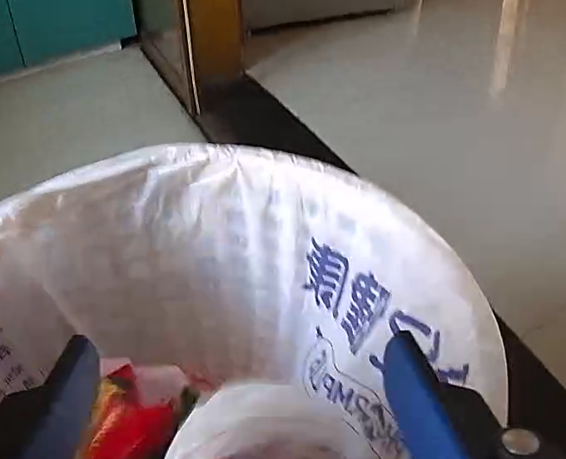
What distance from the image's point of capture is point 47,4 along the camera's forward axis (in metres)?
1.451

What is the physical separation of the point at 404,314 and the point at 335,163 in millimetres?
907

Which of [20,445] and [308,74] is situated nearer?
[20,445]

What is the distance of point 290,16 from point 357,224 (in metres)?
1.634

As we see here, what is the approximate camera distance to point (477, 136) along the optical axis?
48.87 inches

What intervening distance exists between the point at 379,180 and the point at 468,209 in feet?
0.674

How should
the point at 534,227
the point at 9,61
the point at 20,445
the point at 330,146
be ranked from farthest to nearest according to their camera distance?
the point at 9,61
the point at 330,146
the point at 534,227
the point at 20,445

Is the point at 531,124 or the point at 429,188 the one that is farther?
the point at 531,124

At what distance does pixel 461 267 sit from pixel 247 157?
5.35 inches

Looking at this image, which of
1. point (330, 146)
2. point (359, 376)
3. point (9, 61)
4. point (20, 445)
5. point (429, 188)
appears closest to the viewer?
point (20, 445)

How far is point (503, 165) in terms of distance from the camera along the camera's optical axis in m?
1.155

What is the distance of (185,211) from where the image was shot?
312mm

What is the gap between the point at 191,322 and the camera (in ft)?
1.094

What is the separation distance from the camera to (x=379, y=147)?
120.1 cm

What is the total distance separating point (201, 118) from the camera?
1276 millimetres

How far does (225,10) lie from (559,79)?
3.735 ft

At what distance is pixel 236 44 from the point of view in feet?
4.561

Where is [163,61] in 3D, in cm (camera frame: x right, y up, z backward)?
(-36.0, 51.3, -147.3)

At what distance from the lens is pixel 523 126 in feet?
4.219

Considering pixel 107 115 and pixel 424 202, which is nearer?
pixel 424 202

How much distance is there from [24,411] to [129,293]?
0.242 metres

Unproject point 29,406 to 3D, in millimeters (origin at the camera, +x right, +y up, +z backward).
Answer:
(-45, -33, -81)

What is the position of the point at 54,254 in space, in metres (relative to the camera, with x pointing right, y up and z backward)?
(-0.134, -0.015, -0.280)
